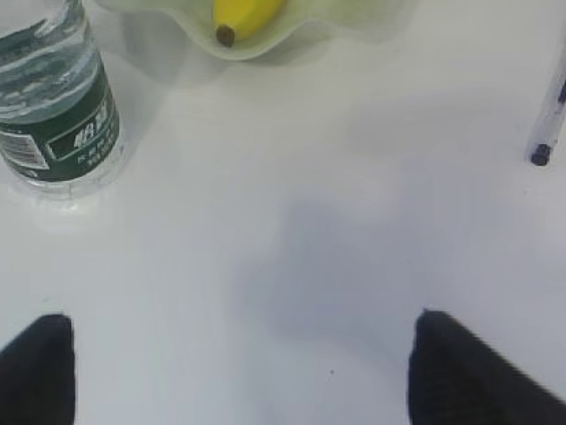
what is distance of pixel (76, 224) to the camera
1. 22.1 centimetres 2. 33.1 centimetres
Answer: 2.
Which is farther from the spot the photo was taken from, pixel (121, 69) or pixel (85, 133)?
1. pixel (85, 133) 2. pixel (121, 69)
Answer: 2.
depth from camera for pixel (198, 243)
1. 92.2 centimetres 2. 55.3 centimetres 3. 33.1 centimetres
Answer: 3.
